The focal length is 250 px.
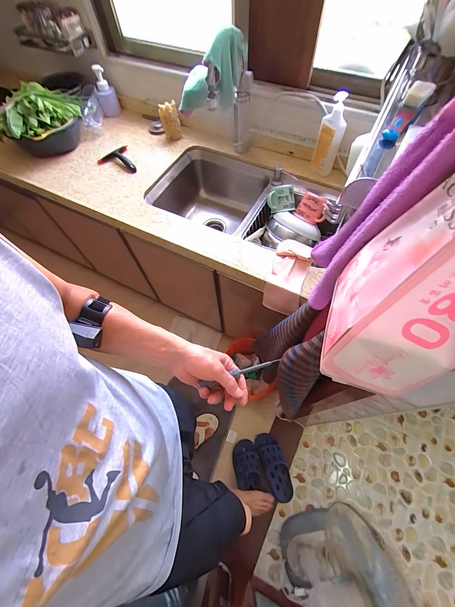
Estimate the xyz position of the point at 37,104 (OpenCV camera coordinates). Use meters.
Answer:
(-0.692, -0.725, 0.936)

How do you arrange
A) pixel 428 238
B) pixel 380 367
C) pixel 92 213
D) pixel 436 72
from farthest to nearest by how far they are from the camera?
pixel 92 213
pixel 436 72
pixel 380 367
pixel 428 238

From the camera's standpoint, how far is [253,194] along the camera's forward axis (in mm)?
1081

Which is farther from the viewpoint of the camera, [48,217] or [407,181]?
[48,217]

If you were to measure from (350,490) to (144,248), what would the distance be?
1.428 m

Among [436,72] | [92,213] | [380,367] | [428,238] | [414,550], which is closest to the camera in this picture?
[428,238]

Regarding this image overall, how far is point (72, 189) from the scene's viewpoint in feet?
3.167

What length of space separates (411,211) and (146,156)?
1074 millimetres

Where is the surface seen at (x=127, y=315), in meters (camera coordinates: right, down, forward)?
(-0.170, 0.020, 0.433)

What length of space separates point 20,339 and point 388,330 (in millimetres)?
311

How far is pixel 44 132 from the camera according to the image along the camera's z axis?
37.94 inches

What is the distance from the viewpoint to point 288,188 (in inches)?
34.36

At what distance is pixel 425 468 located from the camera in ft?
3.762

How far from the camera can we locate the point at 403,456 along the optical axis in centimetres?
118.0

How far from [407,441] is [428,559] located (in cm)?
41.6

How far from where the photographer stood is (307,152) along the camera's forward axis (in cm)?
94.6

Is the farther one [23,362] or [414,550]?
[414,550]

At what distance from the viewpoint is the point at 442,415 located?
4.044ft

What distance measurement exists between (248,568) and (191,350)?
1127mm

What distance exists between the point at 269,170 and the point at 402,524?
5.113 ft

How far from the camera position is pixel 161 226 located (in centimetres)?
86.5

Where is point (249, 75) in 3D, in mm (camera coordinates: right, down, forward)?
(71, -727, 814)

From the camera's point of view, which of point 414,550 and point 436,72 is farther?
point 414,550
